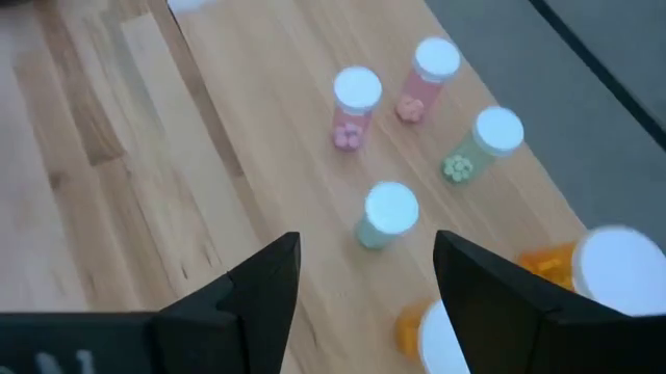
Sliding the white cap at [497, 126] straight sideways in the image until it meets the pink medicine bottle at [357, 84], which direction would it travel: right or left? left
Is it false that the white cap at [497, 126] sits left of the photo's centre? yes
